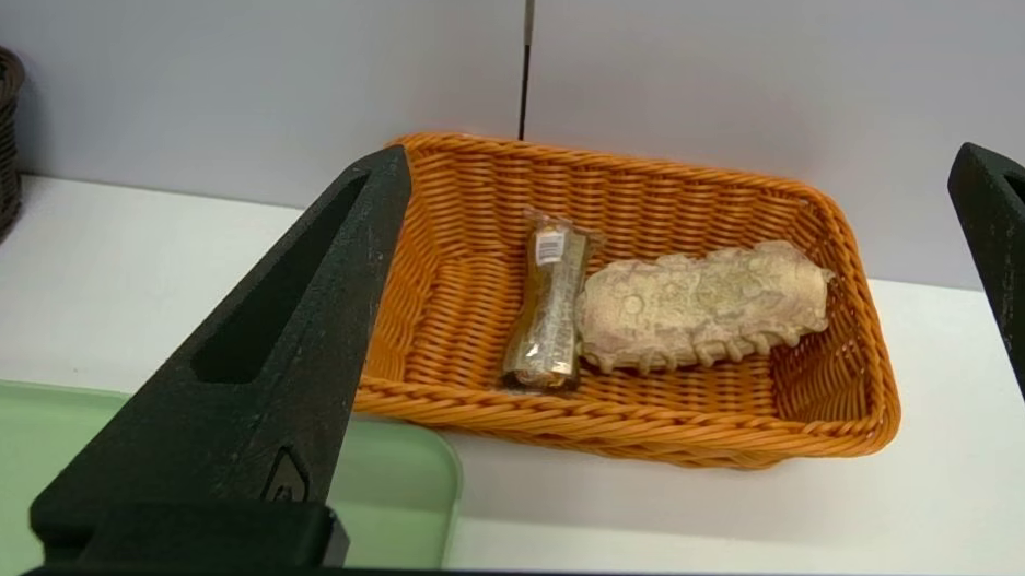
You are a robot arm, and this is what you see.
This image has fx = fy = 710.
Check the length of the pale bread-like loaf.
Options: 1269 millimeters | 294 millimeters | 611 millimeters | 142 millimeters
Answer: 142 millimeters
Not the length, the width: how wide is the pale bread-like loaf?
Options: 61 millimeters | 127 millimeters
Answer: 61 millimeters
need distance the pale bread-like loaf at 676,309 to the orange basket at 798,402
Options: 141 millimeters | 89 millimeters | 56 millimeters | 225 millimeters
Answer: 89 millimeters
